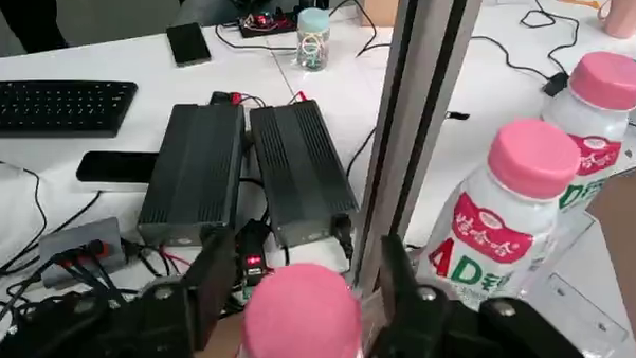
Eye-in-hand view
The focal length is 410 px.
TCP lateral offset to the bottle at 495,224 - Right 3.6 in
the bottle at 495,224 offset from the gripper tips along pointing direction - 2.1 in
